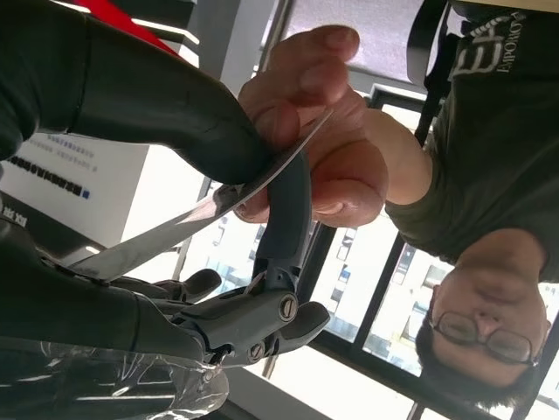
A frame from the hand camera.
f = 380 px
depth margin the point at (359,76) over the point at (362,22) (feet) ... 3
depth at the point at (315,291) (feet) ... 11
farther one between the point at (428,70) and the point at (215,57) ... point at (215,57)
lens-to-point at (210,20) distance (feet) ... 4
